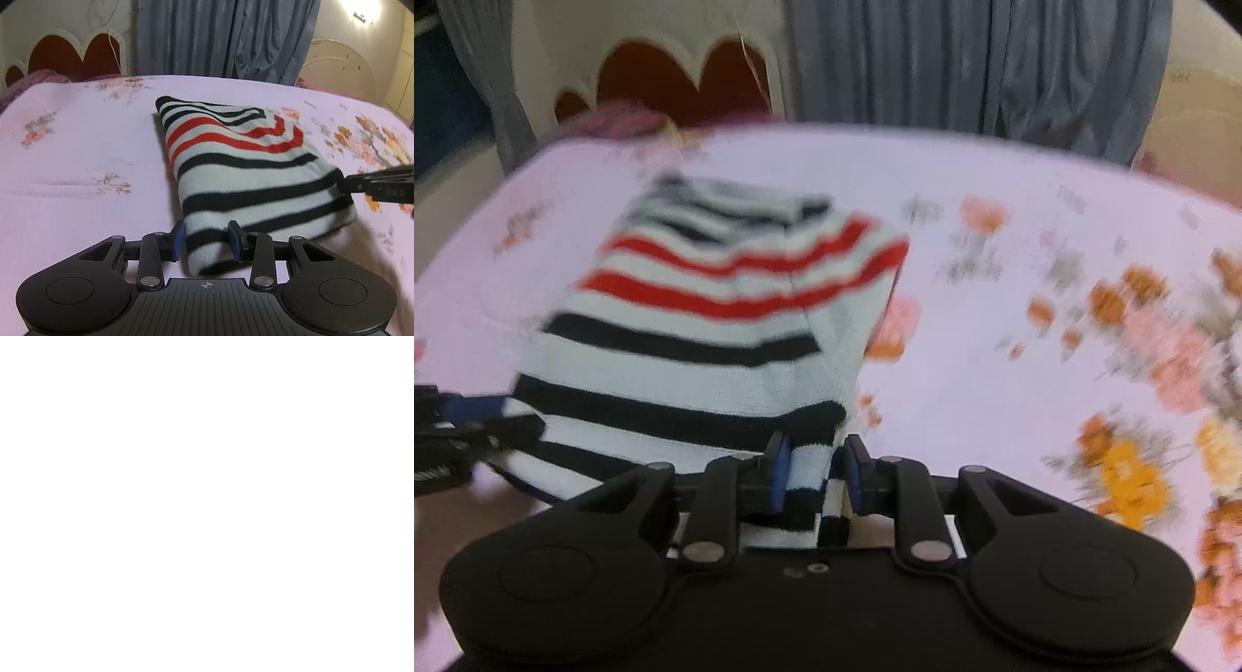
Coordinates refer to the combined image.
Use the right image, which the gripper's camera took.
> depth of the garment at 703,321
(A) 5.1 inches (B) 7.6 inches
(B) 7.6 inches
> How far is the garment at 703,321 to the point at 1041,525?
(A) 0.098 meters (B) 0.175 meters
(B) 0.175 meters
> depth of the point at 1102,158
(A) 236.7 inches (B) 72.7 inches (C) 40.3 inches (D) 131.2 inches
(C) 40.3 inches
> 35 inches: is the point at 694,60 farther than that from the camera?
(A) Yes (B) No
(A) Yes
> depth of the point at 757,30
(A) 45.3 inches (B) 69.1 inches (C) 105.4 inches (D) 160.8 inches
(A) 45.3 inches
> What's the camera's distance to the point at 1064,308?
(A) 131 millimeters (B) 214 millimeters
(B) 214 millimeters
